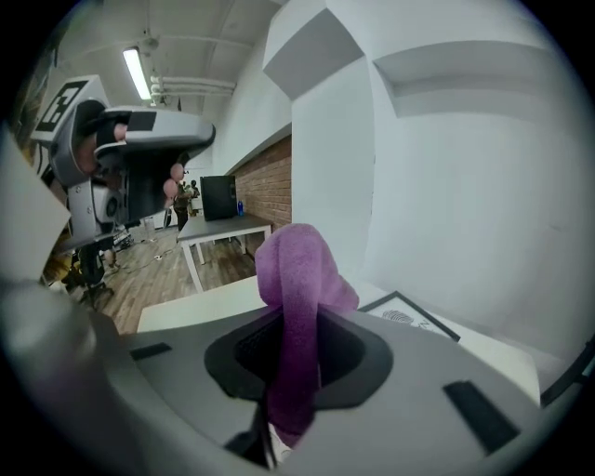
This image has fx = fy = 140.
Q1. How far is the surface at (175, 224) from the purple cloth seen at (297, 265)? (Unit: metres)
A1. 5.907 metres

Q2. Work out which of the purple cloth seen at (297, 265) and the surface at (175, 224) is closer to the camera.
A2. the purple cloth seen at (297, 265)

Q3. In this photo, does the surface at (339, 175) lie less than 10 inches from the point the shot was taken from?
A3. no

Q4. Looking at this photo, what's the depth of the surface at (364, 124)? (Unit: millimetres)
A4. 306 millimetres

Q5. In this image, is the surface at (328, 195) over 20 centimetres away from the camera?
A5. yes

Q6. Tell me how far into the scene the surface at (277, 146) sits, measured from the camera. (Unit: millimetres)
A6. 1015 millimetres

